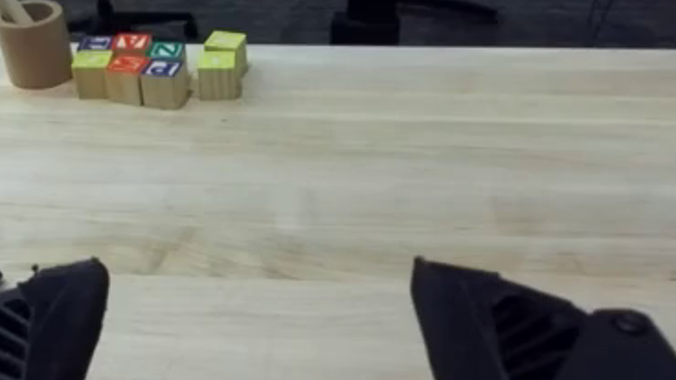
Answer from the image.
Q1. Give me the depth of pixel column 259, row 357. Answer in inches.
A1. 13.8 in

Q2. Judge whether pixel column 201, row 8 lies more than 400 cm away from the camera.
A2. no

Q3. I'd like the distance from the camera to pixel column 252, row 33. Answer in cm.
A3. 268.1 cm

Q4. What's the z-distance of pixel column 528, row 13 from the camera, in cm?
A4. 293.2 cm

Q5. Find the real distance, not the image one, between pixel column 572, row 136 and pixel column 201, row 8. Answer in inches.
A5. 100.6 in

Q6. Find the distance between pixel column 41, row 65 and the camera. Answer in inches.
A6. 21.7 in

